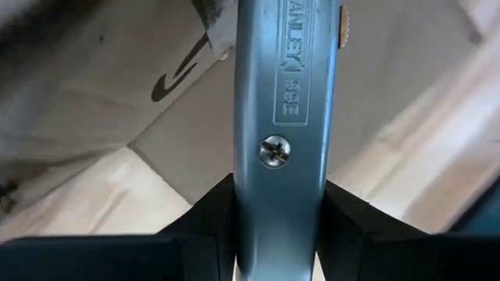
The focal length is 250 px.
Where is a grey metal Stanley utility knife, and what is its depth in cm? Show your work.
Pixel: (287, 44)
Edges: (234, 138), (328, 141)
Apparent size = sqrt((328 - 234)**2 + (141 - 138)**2) = 94 px
Physical size ~ 2.8 cm
Depth = focal length * physical size / apparent size = 250 * 2.8 / 94 = 7.4 cm
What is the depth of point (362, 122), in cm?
20.7
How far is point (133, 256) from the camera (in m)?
0.04
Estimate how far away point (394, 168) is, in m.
0.22
